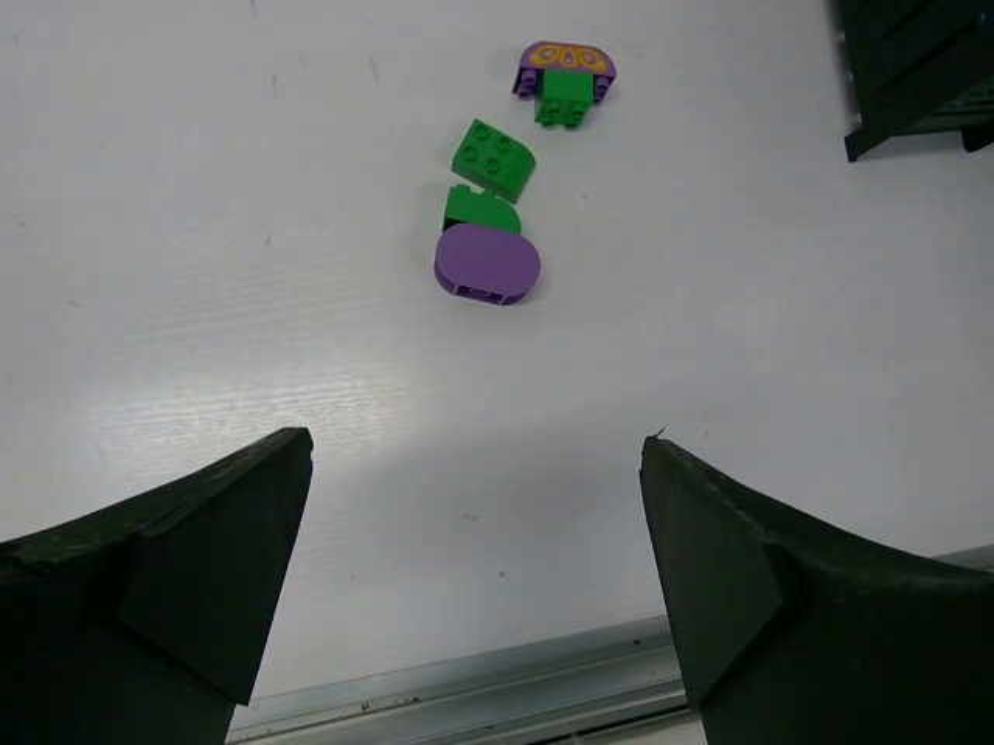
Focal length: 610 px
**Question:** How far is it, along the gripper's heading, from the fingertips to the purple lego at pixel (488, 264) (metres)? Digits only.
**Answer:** 0.200

